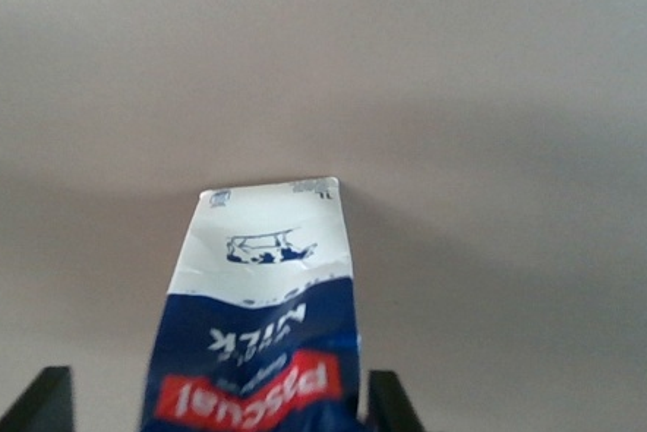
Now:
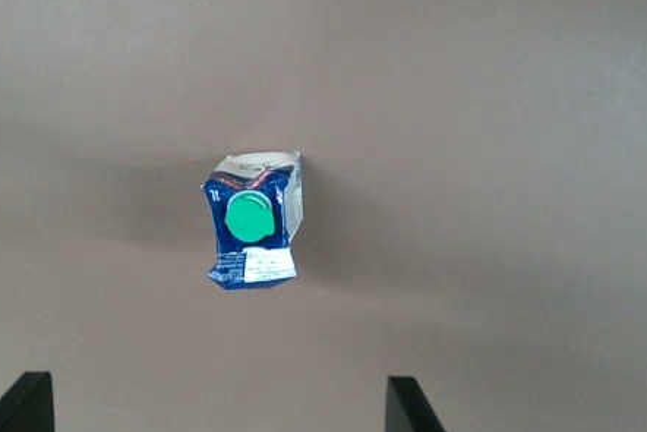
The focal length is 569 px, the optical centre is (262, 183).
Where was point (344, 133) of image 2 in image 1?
[421, 141]
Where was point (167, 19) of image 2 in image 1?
out of view
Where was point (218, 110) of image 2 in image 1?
[179, 109]
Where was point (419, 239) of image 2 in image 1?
[558, 319]
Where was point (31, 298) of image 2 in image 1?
out of view
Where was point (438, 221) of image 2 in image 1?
[595, 289]
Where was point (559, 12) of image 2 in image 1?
out of view
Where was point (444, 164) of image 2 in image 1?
[613, 189]
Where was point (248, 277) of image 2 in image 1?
out of view
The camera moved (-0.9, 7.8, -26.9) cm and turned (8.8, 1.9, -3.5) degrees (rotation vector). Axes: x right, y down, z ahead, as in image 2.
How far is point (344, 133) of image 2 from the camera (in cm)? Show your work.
Match in image 1: (421, 141)
Lens distortion: small
Corrected for the turn = (421, 141) rotated by (-8.8, -1.9, 3.5) degrees = (401, 238)
Parallax in y = 238 - 133 = 105 px
Pixels from centre = 238 - 183 = 55 px
Depth = (focal length * move down - pixels from centre * move ahead) / parallax = (569 * 7.8 - 55 * (-26.9)) / 105 = (4438.2 - (-1479.5)) / 105 = 5917.7 / 105 = 56.4 cm
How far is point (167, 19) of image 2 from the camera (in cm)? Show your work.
Match in image 1: out of view, so can't triangulate
Depth ≈ 56.4 cm
